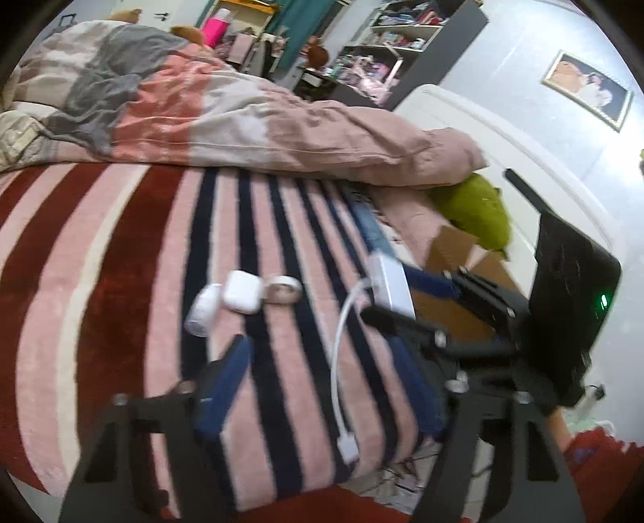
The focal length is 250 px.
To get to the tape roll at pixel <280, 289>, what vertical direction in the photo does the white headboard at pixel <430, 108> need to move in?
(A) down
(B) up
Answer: A
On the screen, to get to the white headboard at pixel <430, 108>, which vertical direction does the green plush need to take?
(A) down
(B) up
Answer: B
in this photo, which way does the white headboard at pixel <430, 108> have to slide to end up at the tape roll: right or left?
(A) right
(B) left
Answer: B
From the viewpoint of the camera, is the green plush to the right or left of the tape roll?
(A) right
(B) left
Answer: A
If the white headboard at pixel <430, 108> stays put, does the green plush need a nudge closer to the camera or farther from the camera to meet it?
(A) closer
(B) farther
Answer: B
